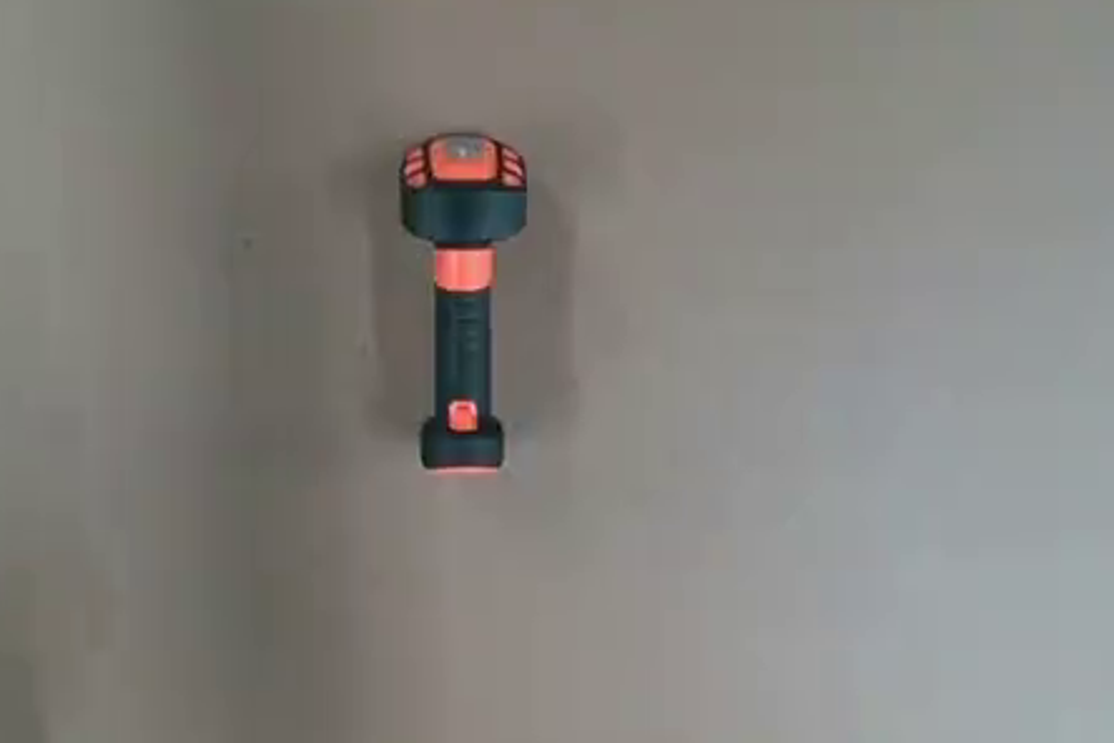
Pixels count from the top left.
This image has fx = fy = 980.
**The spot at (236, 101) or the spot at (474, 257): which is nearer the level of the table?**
spot at (236, 101)

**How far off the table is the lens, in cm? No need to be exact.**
60

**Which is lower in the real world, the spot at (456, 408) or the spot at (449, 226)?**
spot at (456, 408)

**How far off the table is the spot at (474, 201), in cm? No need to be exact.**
8

